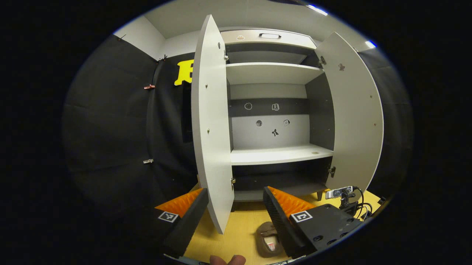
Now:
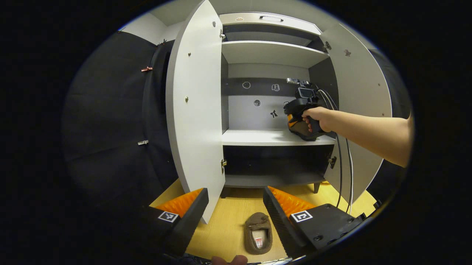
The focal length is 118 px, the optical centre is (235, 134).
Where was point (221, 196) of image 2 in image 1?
[232, 211]
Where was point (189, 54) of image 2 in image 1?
[206, 86]
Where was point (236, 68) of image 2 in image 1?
[237, 89]
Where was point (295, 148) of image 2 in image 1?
[297, 163]
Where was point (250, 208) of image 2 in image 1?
[259, 219]
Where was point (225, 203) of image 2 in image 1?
[235, 216]
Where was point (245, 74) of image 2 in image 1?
[246, 96]
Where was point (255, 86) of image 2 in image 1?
[256, 107]
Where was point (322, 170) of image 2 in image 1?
[323, 179]
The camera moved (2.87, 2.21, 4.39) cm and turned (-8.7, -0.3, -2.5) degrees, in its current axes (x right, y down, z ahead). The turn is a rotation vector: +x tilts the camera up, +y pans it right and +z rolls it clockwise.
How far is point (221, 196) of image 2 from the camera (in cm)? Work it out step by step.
Match in image 1: (232, 211)
Lens distortion: too large to triangulate
Depth ≈ 49.0 cm
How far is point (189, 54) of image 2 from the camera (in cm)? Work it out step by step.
Match in image 1: (206, 86)
Lens distortion: too large to triangulate
Depth ≈ 15.1 cm
